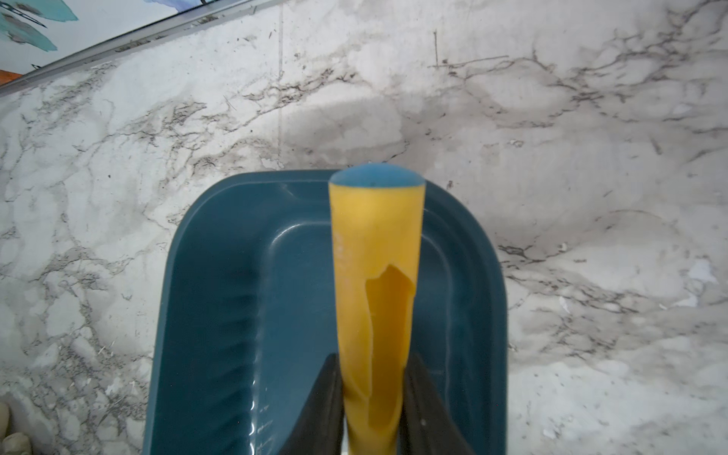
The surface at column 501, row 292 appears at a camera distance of 3.7 inches.
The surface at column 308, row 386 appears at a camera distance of 6.9 inches.
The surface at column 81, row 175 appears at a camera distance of 10.5 inches.
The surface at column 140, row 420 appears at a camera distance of 8.5 inches.
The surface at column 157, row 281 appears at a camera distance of 8.8 inches.
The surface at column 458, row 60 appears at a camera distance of 6.7 inches.
